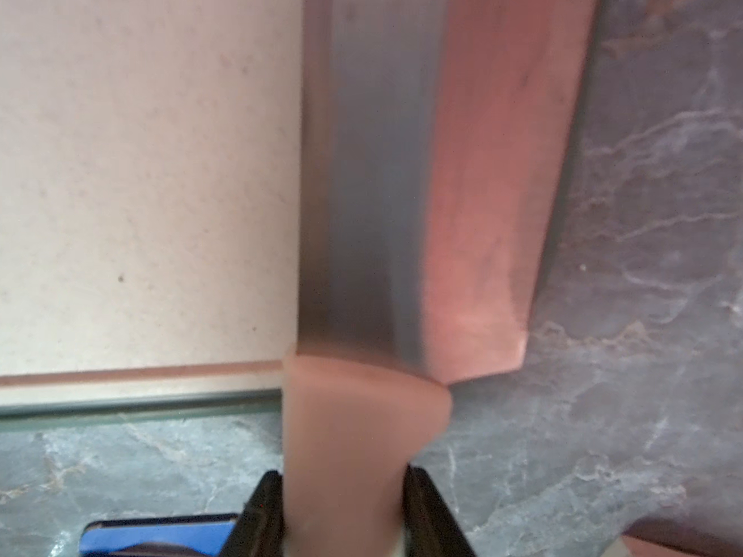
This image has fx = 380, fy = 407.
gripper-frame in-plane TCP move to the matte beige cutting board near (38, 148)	left 53 millimetres and up 77 millimetres
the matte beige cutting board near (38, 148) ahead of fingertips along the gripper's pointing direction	5 millimetres
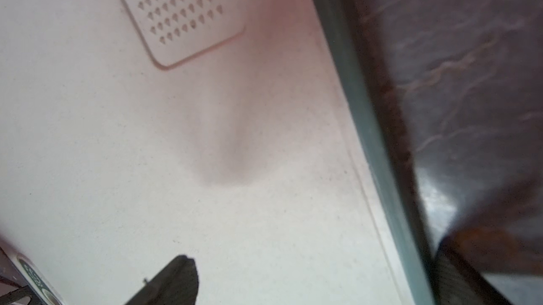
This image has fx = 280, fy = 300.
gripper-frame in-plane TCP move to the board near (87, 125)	left 100 millimetres and up 28 millimetres
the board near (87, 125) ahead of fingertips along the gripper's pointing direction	46 millimetres
